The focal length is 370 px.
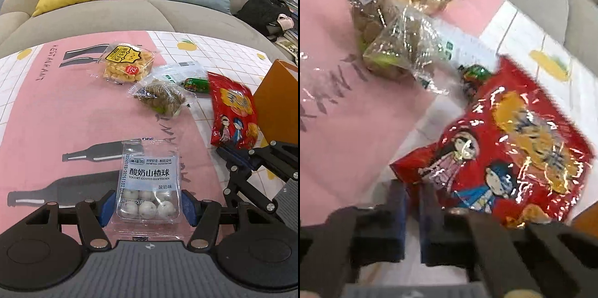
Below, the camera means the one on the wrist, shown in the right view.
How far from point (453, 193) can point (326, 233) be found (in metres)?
0.074

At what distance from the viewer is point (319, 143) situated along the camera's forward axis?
0.540 feet

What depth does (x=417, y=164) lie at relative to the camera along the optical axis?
5.85 inches

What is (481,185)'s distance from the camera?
0.155 meters

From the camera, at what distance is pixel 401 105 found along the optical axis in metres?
0.216

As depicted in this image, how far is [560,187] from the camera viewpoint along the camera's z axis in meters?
0.173

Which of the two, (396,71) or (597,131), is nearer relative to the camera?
(396,71)

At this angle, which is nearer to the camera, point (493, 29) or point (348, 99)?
point (348, 99)

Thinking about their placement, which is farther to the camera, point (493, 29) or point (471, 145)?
point (493, 29)

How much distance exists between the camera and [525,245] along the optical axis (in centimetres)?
8.7

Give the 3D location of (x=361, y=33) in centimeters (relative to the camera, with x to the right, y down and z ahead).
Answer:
(-5.5, -7.3, 22.7)

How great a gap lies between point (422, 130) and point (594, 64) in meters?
0.468

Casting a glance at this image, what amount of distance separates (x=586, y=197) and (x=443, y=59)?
0.504 feet

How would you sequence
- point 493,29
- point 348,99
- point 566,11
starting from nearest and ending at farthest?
point 348,99
point 493,29
point 566,11

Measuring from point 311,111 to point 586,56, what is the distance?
53.7 cm

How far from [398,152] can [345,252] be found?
12.2 centimetres

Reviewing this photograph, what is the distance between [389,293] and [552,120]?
15.1 centimetres

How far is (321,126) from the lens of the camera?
6.72 inches

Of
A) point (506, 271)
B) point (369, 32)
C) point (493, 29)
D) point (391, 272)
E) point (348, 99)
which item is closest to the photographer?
point (506, 271)

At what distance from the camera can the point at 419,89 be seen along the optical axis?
0.237m

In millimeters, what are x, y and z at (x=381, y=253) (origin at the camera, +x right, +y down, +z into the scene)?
(-16, 25, 87)

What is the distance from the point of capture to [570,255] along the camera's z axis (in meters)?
0.075

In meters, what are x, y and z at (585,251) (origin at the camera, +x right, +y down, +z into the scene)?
(0.031, 0.024, 0.080)
